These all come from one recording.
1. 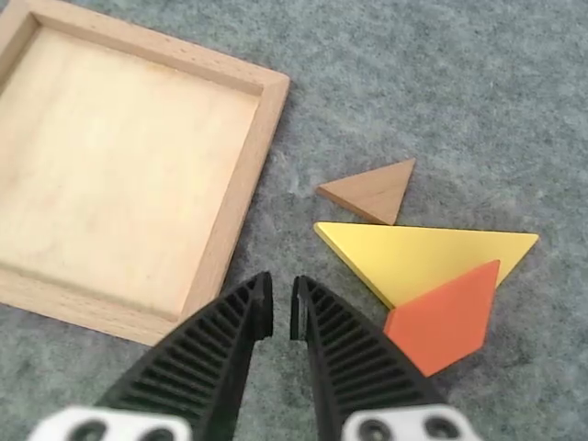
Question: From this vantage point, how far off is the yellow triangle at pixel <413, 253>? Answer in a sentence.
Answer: The yellow triangle at pixel <413, 253> appears at a camera distance of 166 millimetres.

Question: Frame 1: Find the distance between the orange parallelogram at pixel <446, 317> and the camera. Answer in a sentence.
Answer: The camera sees the orange parallelogram at pixel <446, 317> at a depth of 153 millimetres.

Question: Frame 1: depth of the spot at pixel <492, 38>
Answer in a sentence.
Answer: The camera sees the spot at pixel <492, 38> at a depth of 221 millimetres.

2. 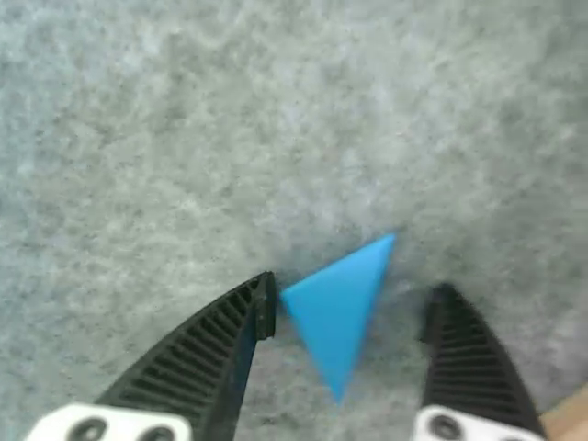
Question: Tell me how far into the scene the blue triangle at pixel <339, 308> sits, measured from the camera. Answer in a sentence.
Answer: The distance from the camera to the blue triangle at pixel <339, 308> is 110 millimetres.

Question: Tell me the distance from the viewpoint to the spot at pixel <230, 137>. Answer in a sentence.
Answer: The estimated depth of the spot at pixel <230, 137> from the camera is 112 millimetres.

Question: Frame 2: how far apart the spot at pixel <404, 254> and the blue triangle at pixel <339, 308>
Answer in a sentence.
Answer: The straight-line distance between the spot at pixel <404, 254> and the blue triangle at pixel <339, 308> is 24 millimetres.

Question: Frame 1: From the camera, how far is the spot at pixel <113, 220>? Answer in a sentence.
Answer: From where the picture was taken, the spot at pixel <113, 220> is about 158 millimetres away.

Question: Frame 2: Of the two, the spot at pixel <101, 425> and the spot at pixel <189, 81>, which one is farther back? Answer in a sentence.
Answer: When the spot at pixel <101, 425> and the spot at pixel <189, 81> are compared by camera distance, the farther is the spot at pixel <189, 81>.

